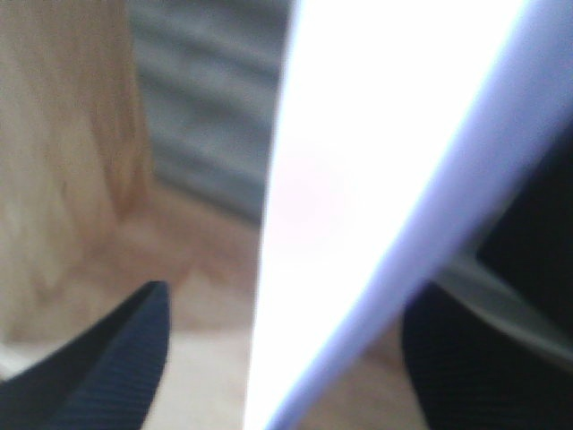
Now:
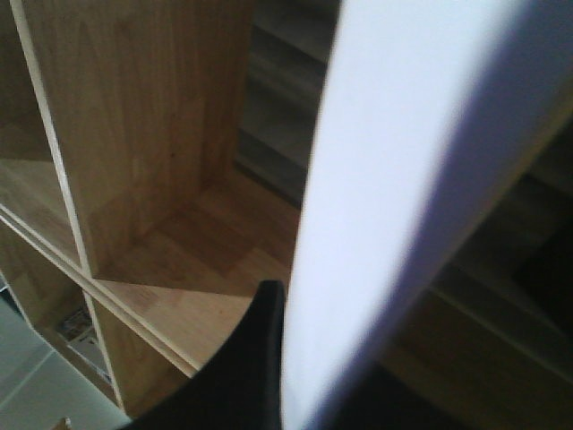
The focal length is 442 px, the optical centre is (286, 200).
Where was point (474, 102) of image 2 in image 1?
moved
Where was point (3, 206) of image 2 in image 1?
out of view
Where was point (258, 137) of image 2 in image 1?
[183, 142]
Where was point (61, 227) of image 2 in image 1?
out of view
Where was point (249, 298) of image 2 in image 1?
[190, 333]
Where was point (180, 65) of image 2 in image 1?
[36, 83]
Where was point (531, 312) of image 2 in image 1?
[507, 282]
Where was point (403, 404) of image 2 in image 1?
on the gripper
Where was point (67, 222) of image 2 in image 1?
out of view
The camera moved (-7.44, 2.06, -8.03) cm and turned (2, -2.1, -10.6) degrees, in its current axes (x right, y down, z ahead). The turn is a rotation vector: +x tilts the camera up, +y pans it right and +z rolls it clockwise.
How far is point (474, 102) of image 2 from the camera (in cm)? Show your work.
Match in image 1: it moved, so can't triangulate
Estimated depth ≈ 3.7 cm
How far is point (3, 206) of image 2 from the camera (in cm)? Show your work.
Match in image 1: out of view, so can't triangulate
Estimated depth ≈ 64.9 cm
